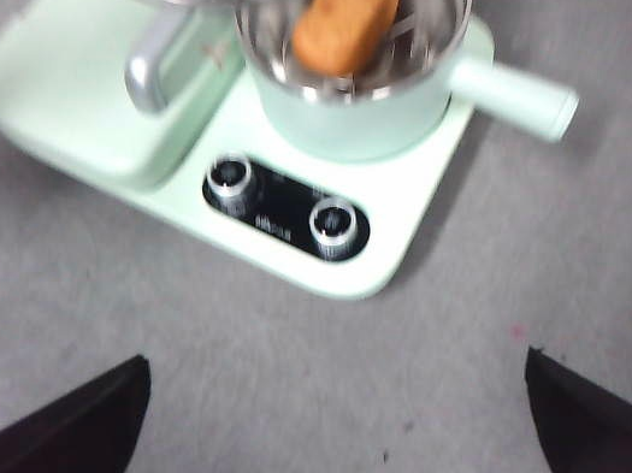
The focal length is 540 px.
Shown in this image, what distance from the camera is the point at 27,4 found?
0.57 metres

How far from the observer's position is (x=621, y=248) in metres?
0.42

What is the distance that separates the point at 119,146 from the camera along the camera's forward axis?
1.311ft

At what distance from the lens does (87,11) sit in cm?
44.5

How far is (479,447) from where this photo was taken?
380 mm

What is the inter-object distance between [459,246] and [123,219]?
0.28 meters

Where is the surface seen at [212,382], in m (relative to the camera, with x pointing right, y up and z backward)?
(-0.079, -0.111, -0.416)

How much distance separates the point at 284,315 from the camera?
42.9 centimetres

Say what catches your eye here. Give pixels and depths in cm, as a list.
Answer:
- potato (346, 16): 35.3 cm

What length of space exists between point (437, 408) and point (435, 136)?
0.20 m

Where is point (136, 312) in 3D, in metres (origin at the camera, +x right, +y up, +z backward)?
(-0.144, -0.061, -0.443)

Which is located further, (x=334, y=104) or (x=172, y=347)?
(x=172, y=347)

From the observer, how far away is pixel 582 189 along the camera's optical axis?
0.44 m

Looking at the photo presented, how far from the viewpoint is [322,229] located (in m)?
0.38

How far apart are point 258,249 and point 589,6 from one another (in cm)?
39.1

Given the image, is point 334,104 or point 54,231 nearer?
point 334,104

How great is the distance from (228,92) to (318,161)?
0.10 m

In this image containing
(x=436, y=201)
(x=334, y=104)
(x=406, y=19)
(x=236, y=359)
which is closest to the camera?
(x=334, y=104)
